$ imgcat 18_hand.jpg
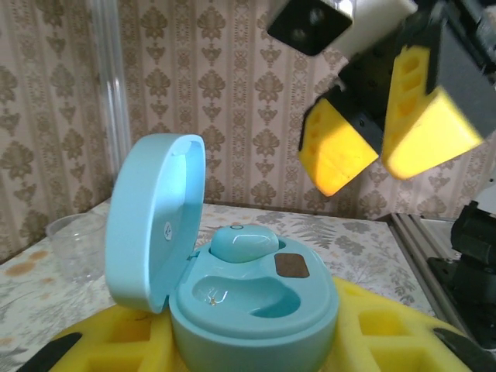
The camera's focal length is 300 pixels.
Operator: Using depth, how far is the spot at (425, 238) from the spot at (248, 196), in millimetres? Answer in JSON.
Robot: {"estimate_mm": 430}
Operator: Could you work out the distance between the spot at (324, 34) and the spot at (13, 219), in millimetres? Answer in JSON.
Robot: {"estimate_mm": 621}
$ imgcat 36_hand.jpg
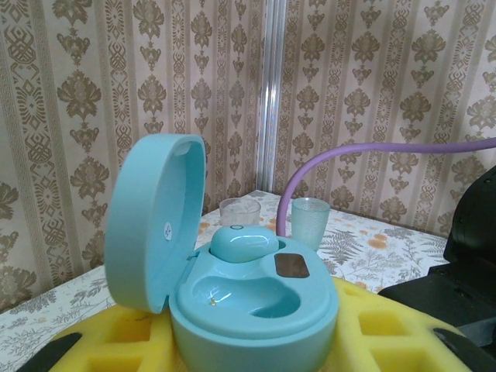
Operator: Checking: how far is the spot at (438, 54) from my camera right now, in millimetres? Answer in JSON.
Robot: {"estimate_mm": 685}
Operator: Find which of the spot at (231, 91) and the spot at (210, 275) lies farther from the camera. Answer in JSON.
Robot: {"estimate": "spot at (231, 91)"}
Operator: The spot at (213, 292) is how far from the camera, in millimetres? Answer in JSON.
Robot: {"estimate_mm": 72}
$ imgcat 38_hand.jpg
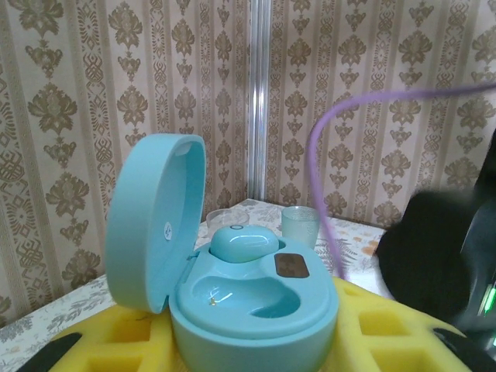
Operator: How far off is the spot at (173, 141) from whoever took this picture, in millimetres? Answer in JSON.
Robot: {"estimate_mm": 62}
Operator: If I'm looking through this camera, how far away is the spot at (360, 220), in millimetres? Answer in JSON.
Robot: {"estimate_mm": 841}
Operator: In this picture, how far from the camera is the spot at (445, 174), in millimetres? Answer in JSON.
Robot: {"estimate_mm": 706}
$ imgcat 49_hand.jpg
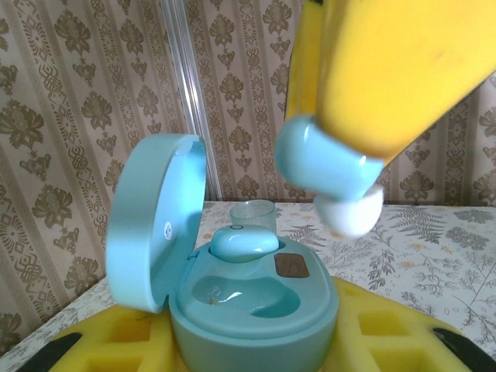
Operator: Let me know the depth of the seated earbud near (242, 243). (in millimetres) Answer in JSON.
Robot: {"estimate_mm": 85}
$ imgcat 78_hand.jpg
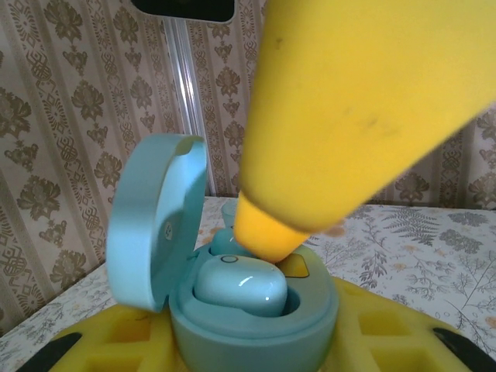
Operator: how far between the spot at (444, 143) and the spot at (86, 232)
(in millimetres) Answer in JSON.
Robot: {"estimate_mm": 728}
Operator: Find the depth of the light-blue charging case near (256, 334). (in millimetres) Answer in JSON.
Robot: {"estimate_mm": 54}
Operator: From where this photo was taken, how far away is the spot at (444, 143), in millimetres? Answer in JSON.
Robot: {"estimate_mm": 616}
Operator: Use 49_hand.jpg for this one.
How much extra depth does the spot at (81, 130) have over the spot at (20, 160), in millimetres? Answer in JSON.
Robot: {"estimate_mm": 91}
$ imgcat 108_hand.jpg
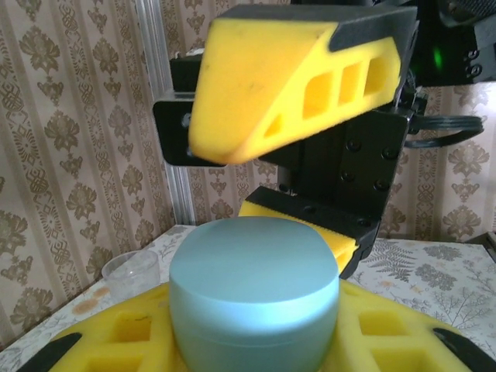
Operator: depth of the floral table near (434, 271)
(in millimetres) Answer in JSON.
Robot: {"estimate_mm": 511}
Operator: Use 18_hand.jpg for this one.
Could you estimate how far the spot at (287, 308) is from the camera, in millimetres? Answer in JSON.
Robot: {"estimate_mm": 68}
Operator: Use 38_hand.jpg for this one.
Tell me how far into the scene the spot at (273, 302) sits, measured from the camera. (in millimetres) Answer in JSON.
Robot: {"estimate_mm": 69}
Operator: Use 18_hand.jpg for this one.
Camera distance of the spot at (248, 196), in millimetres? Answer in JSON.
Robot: {"estimate_mm": 819}
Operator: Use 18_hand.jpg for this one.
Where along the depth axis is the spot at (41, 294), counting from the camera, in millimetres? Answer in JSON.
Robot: {"estimate_mm": 449}
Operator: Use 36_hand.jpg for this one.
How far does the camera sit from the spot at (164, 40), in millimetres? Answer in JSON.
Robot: {"estimate_mm": 578}
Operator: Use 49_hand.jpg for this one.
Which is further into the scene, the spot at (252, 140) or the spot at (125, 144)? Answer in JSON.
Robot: {"estimate": "spot at (252, 140)"}
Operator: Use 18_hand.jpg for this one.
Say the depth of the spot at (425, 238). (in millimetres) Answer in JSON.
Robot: {"estimate_mm": 645}
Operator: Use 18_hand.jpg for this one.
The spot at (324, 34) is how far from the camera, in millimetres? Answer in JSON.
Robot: {"estimate_mm": 180}
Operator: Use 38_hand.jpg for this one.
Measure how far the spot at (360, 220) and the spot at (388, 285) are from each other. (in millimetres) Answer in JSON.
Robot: {"estimate_mm": 709}
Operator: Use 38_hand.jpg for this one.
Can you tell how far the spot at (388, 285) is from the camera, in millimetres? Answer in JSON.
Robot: {"estimate_mm": 171}
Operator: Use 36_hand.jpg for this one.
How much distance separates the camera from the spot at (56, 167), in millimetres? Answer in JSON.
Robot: {"estimate_mm": 460}
